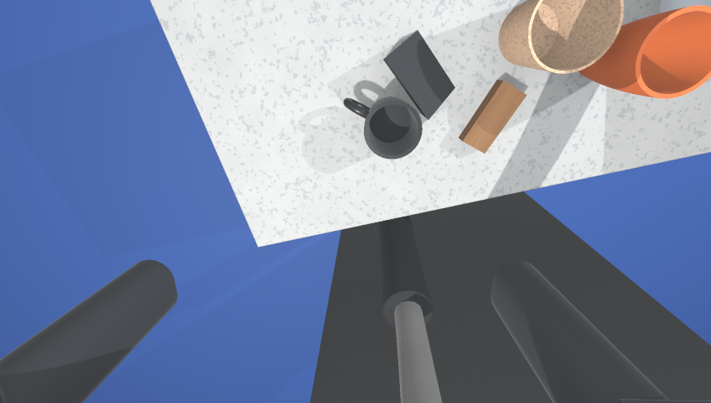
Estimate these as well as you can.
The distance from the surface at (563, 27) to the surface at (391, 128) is 23.5 centimetres.
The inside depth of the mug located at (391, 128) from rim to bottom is 6.4 centimetres.
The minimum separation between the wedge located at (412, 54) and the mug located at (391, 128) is 0.5 centimetres.
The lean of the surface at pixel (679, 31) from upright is 5 degrees.
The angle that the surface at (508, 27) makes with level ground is 85 degrees.
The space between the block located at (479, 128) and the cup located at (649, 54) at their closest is 6.8 centimetres.
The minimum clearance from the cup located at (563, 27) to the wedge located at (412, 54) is 6.8 centimetres.
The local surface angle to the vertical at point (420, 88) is 44 degrees.
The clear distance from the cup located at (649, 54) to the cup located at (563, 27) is 1.3 centimetres.
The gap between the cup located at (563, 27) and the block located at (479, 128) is 2.3 centimetres.
